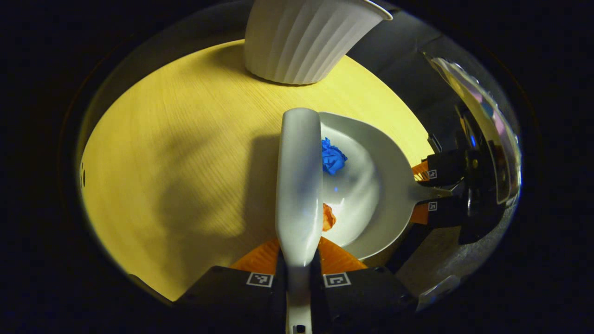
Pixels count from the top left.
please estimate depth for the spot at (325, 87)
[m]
The spot at (325, 87) lies at roughly 0.215 meters from the camera.
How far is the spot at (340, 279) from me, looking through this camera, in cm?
From where the picture was taken, the spot at (340, 279) is about 6.0 centimeters away.
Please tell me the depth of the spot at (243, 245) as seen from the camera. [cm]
In this image, the depth of the spot at (243, 245) is roughly 13.1 centimeters.
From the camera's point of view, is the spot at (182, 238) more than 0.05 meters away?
Yep.
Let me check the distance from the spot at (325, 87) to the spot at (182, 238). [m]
The distance of the spot at (325, 87) from the spot at (182, 238) is about 0.320 meters.
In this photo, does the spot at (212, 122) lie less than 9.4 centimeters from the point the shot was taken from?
Nope.
